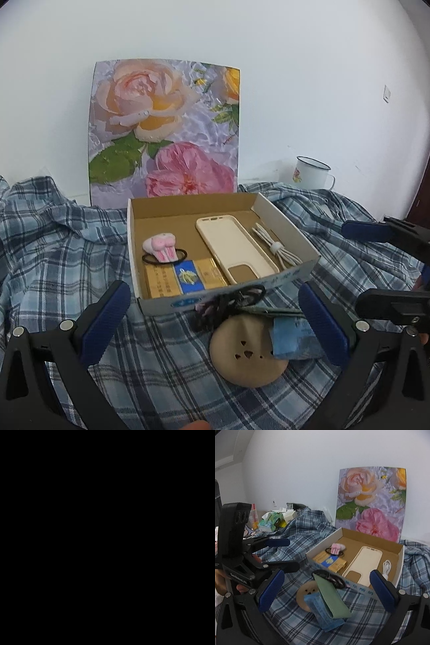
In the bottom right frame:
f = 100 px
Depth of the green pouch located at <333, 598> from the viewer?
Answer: 15.8 cm
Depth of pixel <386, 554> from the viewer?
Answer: 27.1 cm
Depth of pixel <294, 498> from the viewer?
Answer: 75.5 cm
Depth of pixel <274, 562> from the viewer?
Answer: 12.4 cm
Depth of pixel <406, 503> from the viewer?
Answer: 30.1 cm
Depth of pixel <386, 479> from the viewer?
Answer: 27.2 cm
